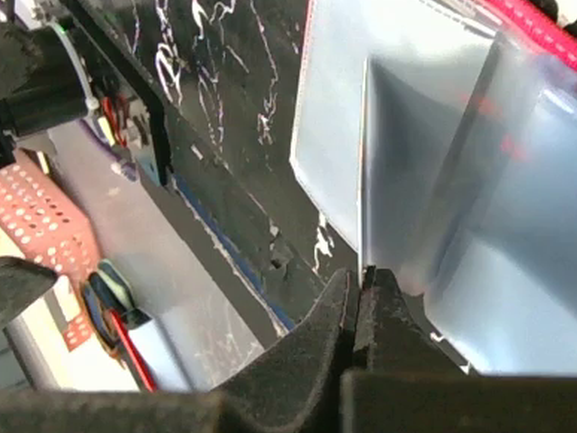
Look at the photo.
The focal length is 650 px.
From the camera, how far is the surface at (161, 145)? -> 40.2 cm
depth from camera for the surface at (123, 35) -> 38.0 cm
Is the distance from the camera to the surface at (66, 412) smaller than the distance from the camera to the surface at (96, 268)? Answer yes or no. -> Yes
So how far is the surface at (96, 268) from the surface at (123, 35)? -> 50.0 cm
Looking at this photo, what's the depth of the surface at (385, 121)? -> 15.9 cm
Which is at less depth: the surface at (412, 102) or the surface at (448, 335)? -> The surface at (412, 102)
